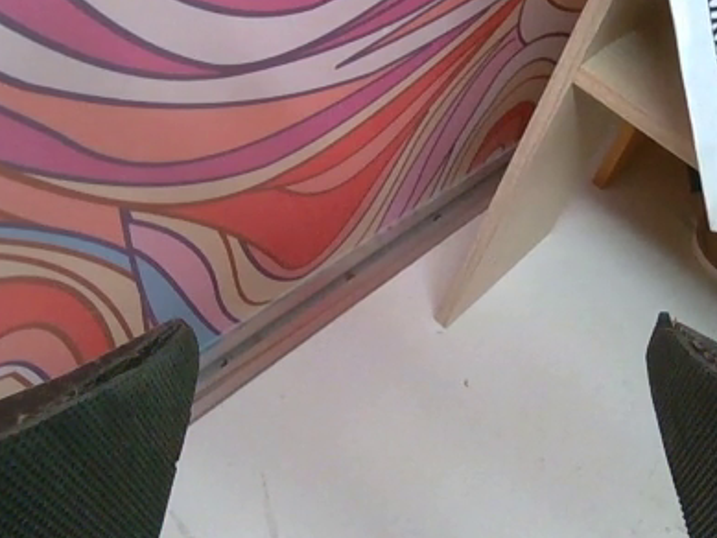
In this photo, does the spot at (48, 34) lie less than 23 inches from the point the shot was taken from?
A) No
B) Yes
B
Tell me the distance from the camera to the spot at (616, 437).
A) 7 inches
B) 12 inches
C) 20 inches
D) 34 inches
C
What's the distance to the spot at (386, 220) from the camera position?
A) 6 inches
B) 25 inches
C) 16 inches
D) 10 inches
B
